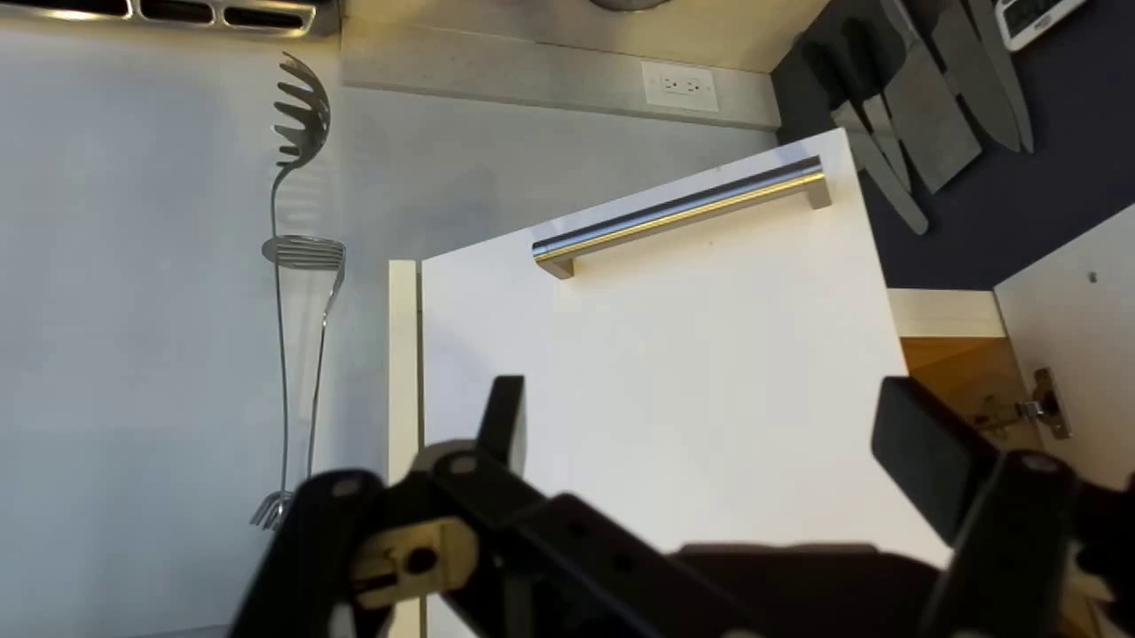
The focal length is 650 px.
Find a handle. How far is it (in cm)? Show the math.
Pixel: (798, 178)
Edge pixels: (541, 267), (825, 180)
Span in pixels = √((825 - 541)² + (267 - 180)²) = 297 px
Real span ≈ 16.9 cm
Distance from the camera = focal length × real span / span in pixels = 650 × 16.9 / 297 = 37.0 cm
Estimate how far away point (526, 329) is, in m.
0.430
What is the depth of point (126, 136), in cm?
82.3
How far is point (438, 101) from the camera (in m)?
0.966
